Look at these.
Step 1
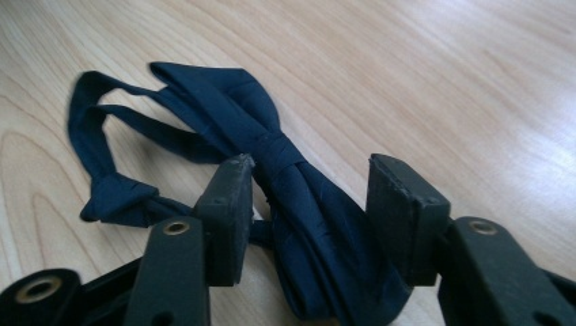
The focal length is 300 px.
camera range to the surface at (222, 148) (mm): 109
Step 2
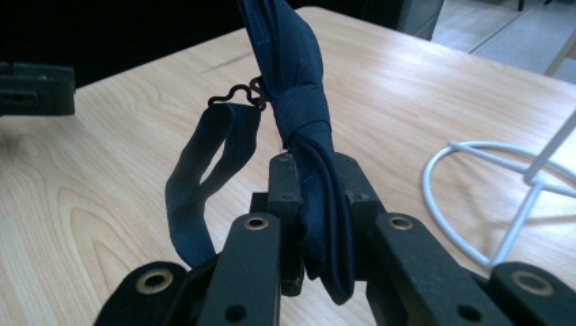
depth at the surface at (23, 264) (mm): 185
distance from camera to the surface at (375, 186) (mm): 230
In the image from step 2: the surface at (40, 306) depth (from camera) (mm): 167
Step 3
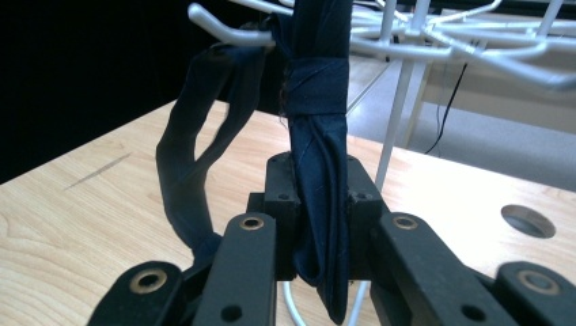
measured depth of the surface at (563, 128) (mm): 1152
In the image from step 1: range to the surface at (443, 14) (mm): 186
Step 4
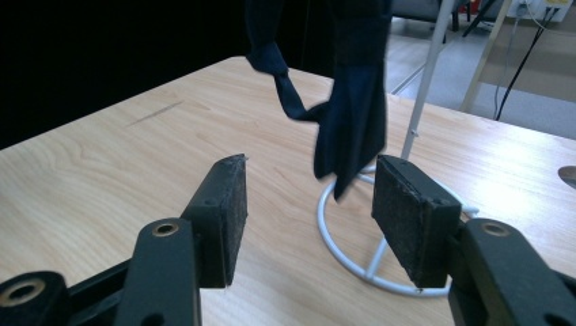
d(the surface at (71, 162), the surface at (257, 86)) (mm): 271
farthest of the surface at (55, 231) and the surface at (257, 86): surface at (257, 86)
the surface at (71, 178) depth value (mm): 299
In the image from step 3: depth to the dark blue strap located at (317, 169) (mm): 86
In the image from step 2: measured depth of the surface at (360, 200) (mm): 79
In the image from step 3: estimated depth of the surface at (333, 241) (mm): 78
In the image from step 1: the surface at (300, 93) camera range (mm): 148
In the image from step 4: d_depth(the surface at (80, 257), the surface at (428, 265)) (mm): 148
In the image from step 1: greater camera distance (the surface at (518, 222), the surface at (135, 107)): surface at (135, 107)
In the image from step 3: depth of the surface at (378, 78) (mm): 2540
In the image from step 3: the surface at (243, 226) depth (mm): 71
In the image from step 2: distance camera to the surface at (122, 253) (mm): 190
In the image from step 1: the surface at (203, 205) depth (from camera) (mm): 69
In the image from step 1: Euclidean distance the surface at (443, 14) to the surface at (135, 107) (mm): 190
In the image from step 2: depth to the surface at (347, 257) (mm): 77
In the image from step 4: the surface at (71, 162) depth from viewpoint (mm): 321
